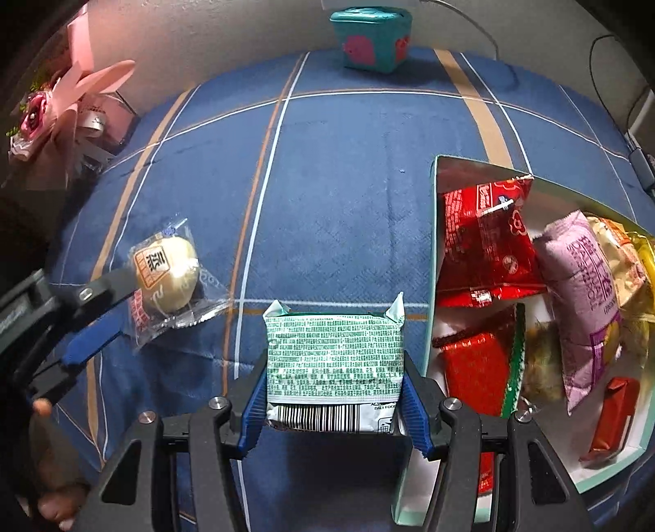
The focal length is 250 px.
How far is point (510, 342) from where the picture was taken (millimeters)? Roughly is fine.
118
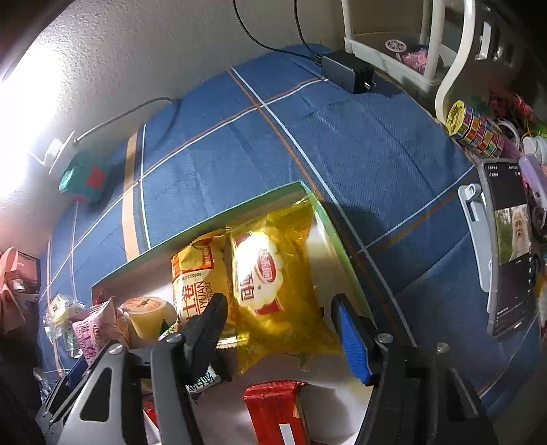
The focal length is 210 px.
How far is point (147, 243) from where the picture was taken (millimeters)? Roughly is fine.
219
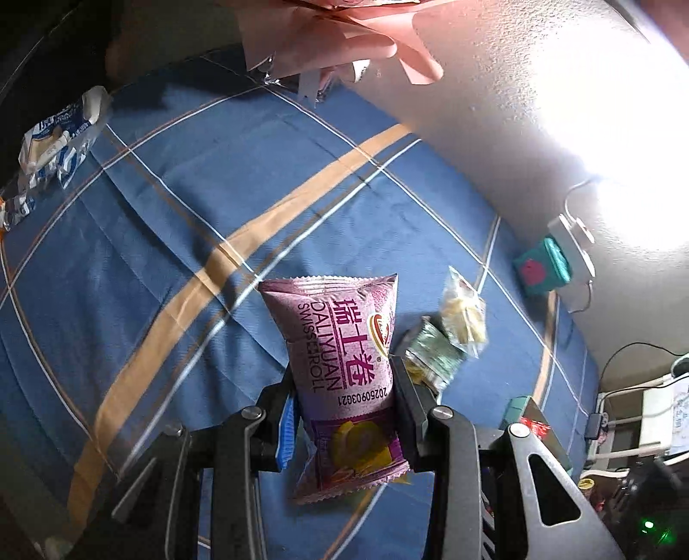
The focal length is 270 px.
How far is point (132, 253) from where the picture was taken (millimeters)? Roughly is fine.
178
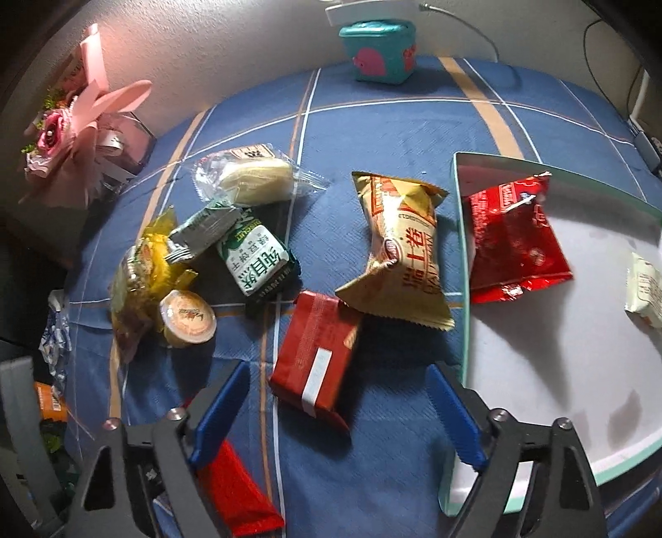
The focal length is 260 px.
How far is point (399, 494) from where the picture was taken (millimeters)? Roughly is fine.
120
